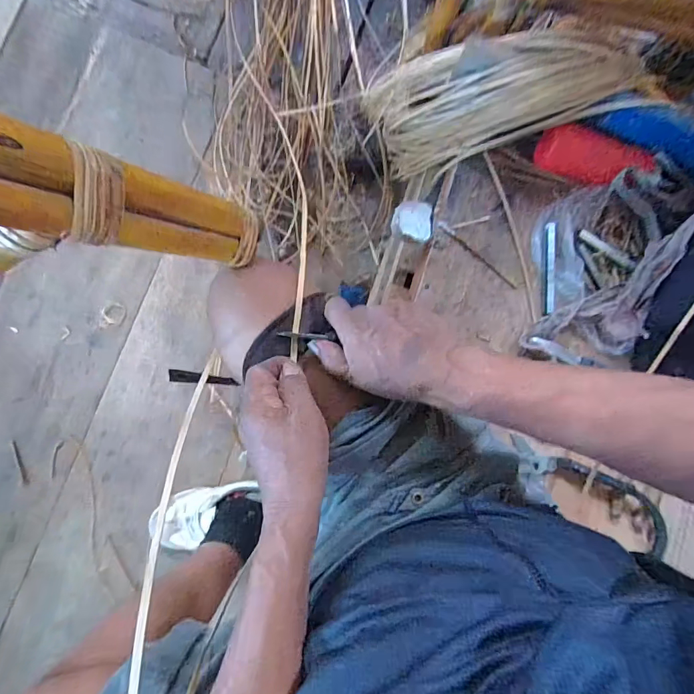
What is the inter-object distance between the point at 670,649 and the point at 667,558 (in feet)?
1.506

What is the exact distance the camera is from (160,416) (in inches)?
30.13

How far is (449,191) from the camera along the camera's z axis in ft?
1.766

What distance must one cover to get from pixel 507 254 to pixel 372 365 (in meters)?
0.302

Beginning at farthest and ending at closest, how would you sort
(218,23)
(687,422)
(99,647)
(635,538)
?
(218,23), (635,538), (99,647), (687,422)

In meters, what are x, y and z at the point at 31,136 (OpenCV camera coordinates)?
(-0.157, -0.104, 0.211)

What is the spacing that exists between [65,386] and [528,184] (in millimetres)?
805

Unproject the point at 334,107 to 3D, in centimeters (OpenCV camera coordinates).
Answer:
(-2.3, -44.5, 79.0)

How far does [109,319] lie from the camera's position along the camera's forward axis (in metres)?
0.761

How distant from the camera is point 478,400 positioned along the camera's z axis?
307mm

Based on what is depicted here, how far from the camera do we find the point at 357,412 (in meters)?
0.358

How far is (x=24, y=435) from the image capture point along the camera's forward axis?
736 mm

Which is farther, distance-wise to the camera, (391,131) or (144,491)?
(144,491)

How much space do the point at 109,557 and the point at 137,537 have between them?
0.057 m

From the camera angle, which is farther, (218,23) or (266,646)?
(218,23)

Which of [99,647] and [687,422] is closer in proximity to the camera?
[687,422]

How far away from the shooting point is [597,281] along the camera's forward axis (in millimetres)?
532

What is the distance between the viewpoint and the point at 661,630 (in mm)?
162

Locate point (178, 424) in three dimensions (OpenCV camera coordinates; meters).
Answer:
(-0.306, 0.141, 0.770)

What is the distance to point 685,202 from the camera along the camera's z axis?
0.508 meters

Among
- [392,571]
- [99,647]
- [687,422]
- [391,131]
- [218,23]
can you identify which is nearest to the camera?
[687,422]

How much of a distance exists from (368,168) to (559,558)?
28.06 inches

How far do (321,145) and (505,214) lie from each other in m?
0.412
